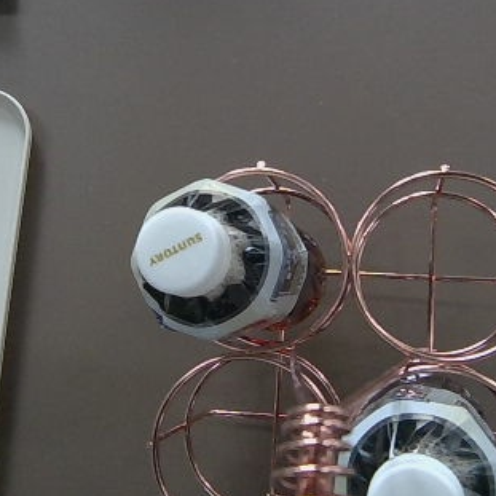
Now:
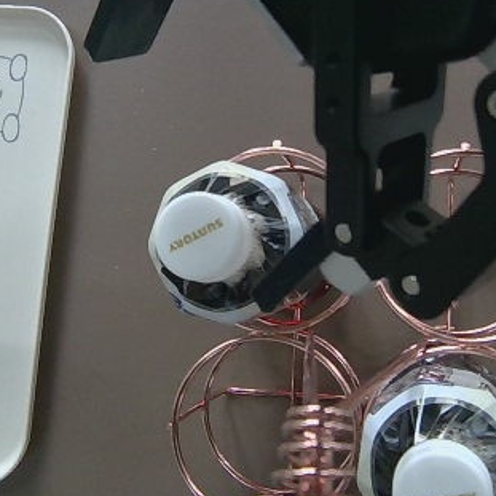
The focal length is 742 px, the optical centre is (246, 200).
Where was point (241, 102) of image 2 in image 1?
[190, 178]
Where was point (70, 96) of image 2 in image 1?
[28, 172]
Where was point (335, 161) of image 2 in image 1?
moved
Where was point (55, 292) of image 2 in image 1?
[11, 362]
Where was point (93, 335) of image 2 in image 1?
[48, 404]
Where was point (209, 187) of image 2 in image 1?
moved
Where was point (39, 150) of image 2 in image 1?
out of view
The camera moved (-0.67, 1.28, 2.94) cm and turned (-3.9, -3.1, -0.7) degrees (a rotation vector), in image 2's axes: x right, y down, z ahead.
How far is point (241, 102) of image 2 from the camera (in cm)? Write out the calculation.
Same point in image 1: (190, 178)
Lens distortion: small
Corrected for the turn = (190, 178) rotated by (3.9, 3.1, 0.7) degrees = (231, 127)
Shift in y = 127 - 102 = 25 px
Pixels from centre = 127 - 200 = -73 px
Depth = (focal length × move down - pixels from centre × move ahead) / shift = (742 × 1.28 - (-73) × 2.94) / 25 = (949.76 - (-214.62)) / 25 = 1164.38 / 25 = 46.6 cm
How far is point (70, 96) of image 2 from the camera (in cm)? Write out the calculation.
Same point in image 1: (28, 172)
Lens distortion: small
Corrected for the turn = (28, 172) rotated by (3.9, 3.1, 0.7) degrees = (71, 120)
Shift in y = 120 - 96 = 24 px
Pixels from centre = 120 - 200 = -80 px
Depth = (focal length × move down - pixels from centre × move ahead) / shift = (742 × 1.28 - (-80) × 2.94) / 24 = (949.76 - (-235.2)) / 24 = 1184.96 / 24 = 49.4 cm
